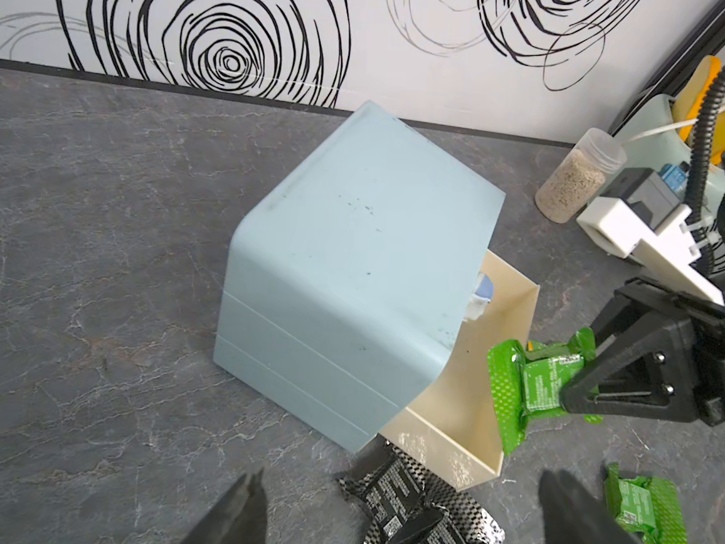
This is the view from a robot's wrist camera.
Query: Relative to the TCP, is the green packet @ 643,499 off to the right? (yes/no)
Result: yes
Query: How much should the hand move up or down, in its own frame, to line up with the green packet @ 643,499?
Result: Move 296 millimeters down.
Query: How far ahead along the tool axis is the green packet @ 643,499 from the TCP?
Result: The green packet @ 643,499: 199 millimeters.
